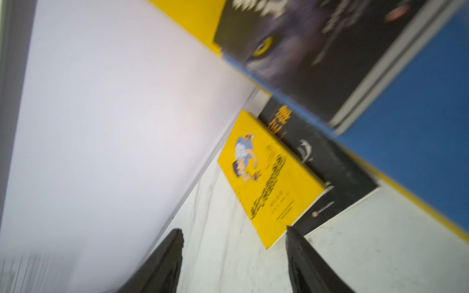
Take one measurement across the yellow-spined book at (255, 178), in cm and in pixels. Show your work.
Real size ≈ 20.7 cm
Edges: (223, 147), (297, 218)
Size in pixels = sqrt((297 - 223)^2 + (218 - 147)^2) = 103 px
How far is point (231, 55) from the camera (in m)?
0.213
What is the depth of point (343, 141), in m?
0.126
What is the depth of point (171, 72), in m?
0.314
